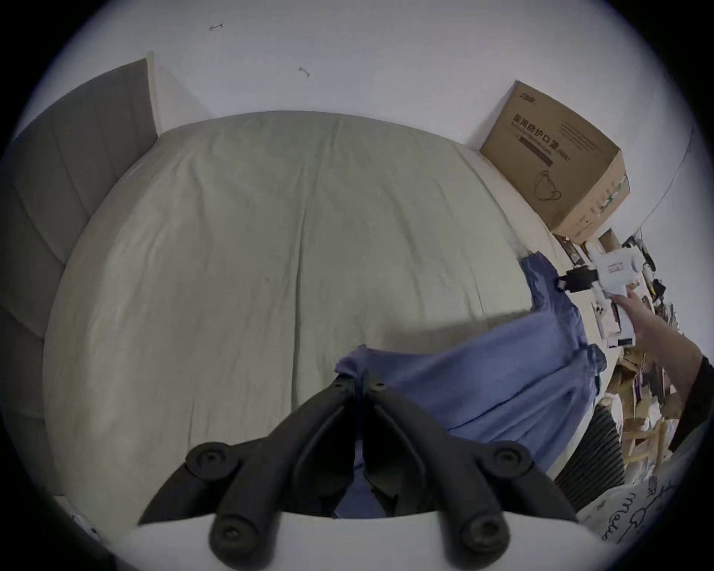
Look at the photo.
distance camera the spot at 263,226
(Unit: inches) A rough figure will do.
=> 11 in
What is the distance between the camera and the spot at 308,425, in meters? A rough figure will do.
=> 0.06 m
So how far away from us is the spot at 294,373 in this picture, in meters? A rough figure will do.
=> 0.19 m
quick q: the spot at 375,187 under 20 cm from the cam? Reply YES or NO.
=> NO
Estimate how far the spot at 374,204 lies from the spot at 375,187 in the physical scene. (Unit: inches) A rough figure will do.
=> 2 in
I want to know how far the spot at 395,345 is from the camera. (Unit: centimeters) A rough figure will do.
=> 23 cm
